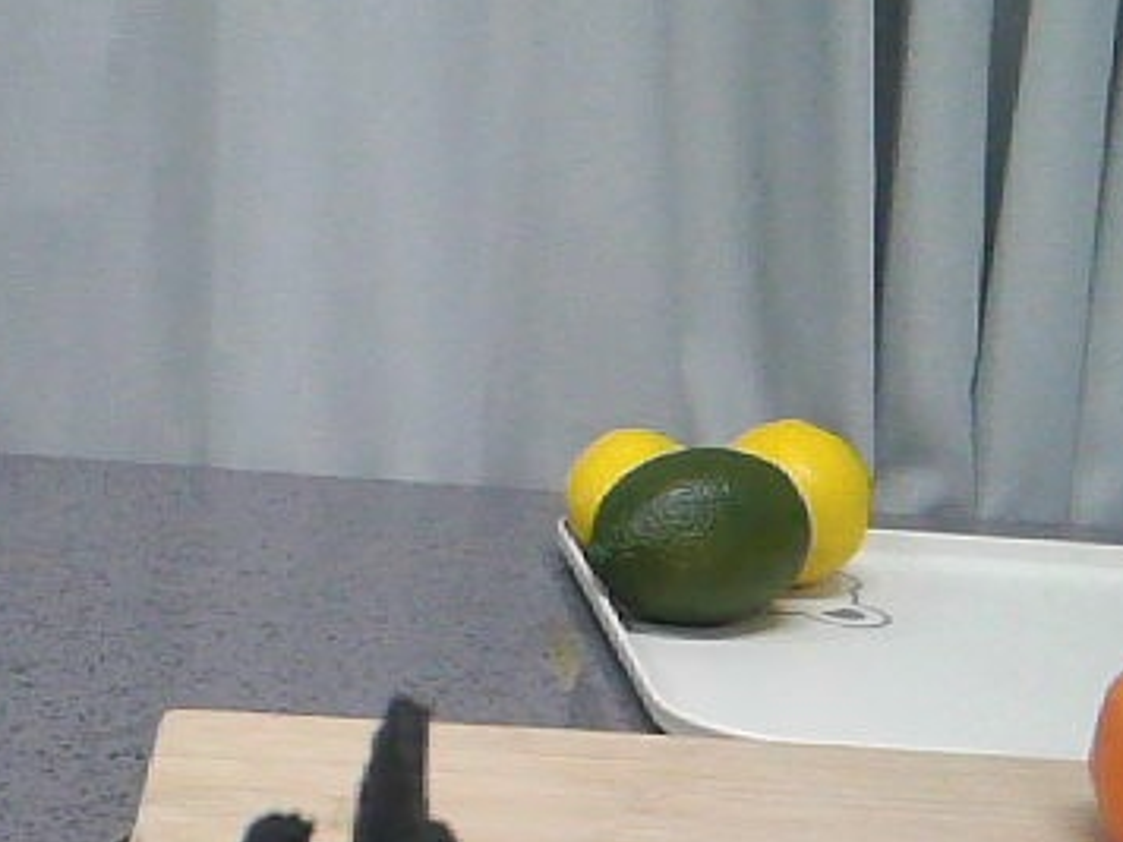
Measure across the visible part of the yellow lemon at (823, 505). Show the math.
True size ≈ 6.3 cm
Opposite edges: (784, 420), (849, 560)
Size in the image = √((849 − 784)² + (560 − 420)²) = 154 px
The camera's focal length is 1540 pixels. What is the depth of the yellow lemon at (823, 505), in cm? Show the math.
Depth = focal length × true size ÷ size in the image = 1540 × 6.3 ÷ 154 = 63.0 cm
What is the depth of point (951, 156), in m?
0.74
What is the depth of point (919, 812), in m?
0.40
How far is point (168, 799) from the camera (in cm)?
36.5
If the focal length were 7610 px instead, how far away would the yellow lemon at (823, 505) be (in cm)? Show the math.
Depth = focal length × true size ÷ size in the image = 7610 × 6.3 ÷ 154 = 311.3 cm
